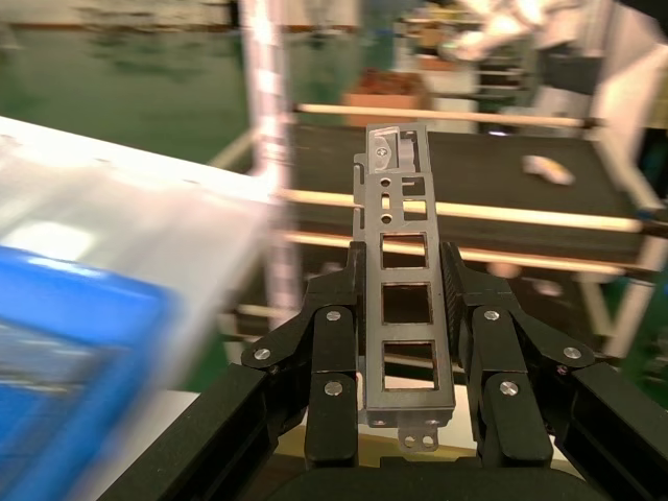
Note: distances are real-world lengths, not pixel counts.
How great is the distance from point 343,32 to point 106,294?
5540 millimetres

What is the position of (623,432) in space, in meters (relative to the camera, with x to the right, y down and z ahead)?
(0.057, 0.036, 0.083)

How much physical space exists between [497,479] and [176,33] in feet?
21.905

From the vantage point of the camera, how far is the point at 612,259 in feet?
3.248

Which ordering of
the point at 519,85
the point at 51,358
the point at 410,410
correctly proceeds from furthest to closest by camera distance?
the point at 519,85 > the point at 51,358 > the point at 410,410

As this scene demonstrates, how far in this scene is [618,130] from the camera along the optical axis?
6.088 ft

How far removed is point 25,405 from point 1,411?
0.038 feet

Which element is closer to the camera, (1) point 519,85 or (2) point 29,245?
(2) point 29,245

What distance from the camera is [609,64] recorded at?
69.87 inches

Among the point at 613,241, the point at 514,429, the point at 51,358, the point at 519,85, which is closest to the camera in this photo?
the point at 514,429

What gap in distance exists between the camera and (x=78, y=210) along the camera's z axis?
1.591ft

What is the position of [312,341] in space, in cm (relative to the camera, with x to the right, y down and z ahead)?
(-0.5, 2.4, 11.9)

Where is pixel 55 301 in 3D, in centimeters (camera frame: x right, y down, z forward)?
(-18.2, 3.4, 31.6)

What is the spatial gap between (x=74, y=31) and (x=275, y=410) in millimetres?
6890

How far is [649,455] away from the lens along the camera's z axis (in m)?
0.077

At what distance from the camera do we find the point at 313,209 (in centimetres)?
107.8

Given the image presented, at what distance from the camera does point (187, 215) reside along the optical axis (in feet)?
1.651

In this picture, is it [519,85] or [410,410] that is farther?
[519,85]

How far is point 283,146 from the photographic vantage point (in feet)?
1.698

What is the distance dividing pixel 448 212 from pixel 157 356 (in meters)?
0.834

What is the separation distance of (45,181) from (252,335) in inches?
32.73

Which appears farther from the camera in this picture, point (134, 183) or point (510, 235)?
point (510, 235)

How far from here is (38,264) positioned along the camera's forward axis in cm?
30.4
